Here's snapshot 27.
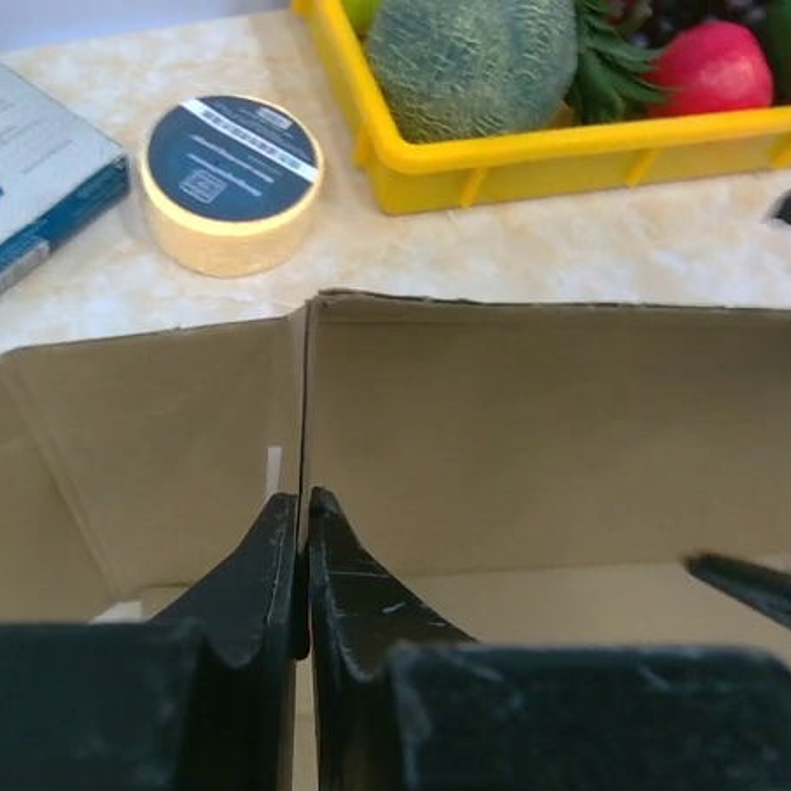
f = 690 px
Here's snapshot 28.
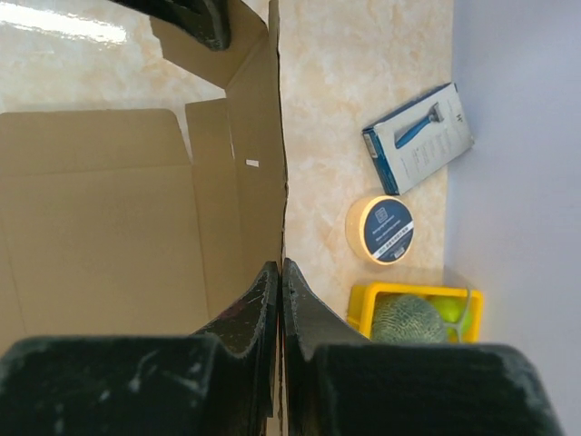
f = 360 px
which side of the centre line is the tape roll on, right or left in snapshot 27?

Left.

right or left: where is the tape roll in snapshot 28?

Right.

